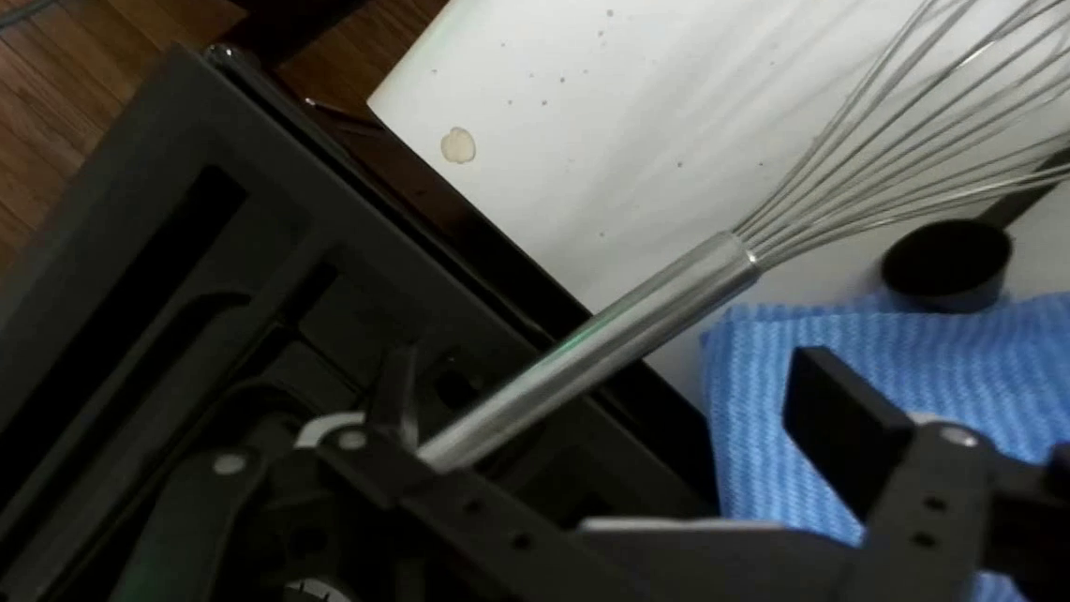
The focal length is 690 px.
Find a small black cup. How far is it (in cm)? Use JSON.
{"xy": [948, 263], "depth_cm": 21.9}
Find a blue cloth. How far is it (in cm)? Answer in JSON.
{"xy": [900, 353], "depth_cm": 22.1}
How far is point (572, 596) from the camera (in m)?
0.07
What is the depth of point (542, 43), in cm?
23.9
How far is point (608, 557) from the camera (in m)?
0.09
